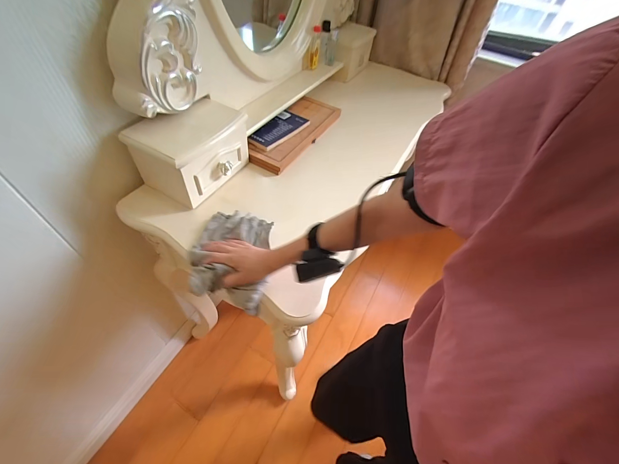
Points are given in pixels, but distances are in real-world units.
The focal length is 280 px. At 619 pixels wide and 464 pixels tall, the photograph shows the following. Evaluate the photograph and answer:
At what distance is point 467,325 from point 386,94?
3.888ft

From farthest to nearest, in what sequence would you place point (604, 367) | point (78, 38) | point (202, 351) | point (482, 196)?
point (202, 351), point (78, 38), point (482, 196), point (604, 367)

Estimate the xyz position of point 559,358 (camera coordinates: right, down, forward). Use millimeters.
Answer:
(126, 64, 143)

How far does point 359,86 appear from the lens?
1.143m

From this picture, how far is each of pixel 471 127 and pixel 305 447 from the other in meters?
1.220

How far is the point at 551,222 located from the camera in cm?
14.4

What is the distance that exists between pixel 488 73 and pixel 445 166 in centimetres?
134.8

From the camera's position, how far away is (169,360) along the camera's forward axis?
3.798ft

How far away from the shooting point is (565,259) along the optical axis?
14.2 centimetres

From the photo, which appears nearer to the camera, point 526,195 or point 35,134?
point 526,195

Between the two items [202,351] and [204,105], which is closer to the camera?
[204,105]

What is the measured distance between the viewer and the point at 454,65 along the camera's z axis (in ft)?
3.893

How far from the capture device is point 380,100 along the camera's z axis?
1167 millimetres

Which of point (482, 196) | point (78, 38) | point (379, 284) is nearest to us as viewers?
point (482, 196)

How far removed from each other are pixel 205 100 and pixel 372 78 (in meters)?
0.791

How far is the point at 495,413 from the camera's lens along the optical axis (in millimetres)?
167

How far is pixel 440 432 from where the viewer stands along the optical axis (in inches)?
8.41

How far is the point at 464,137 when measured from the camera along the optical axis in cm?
21.0

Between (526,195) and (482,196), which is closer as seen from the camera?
(526,195)

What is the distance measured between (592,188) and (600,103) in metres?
0.039

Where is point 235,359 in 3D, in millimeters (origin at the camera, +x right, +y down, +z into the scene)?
(-312, 540, 1196)

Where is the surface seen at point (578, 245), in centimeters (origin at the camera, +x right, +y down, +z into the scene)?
(13.0, 0.7, 13.7)

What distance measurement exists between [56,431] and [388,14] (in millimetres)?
1895
